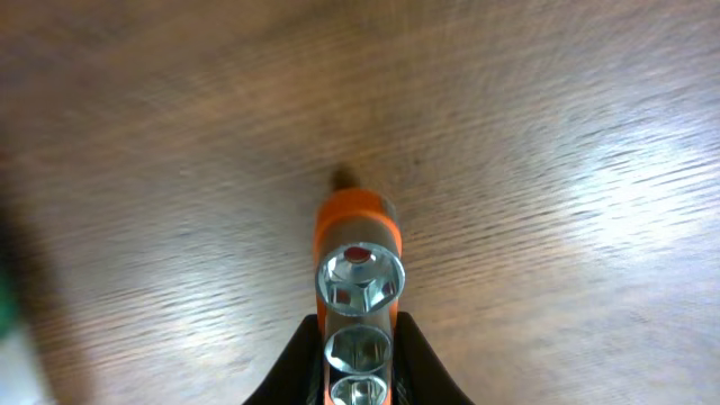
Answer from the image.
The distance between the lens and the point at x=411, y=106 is 3.1 inches.
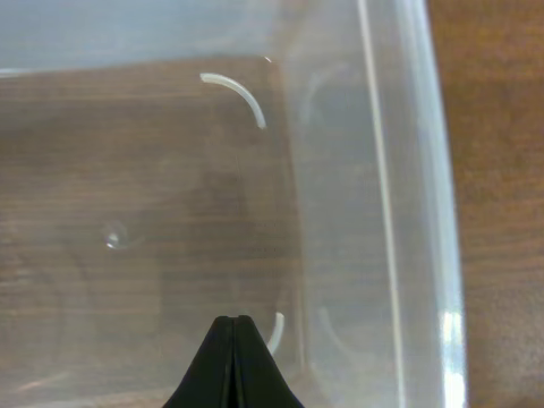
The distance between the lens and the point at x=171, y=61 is 7.0 inches.
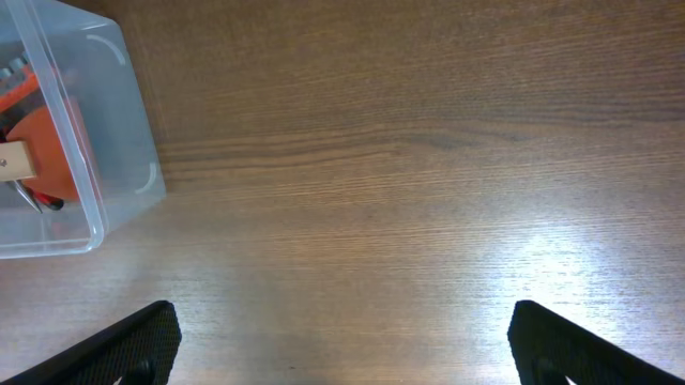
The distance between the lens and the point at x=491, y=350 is 13.3 inches.
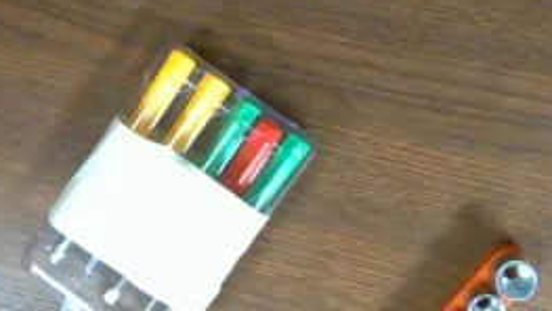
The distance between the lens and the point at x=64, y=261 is 11.1 inches.
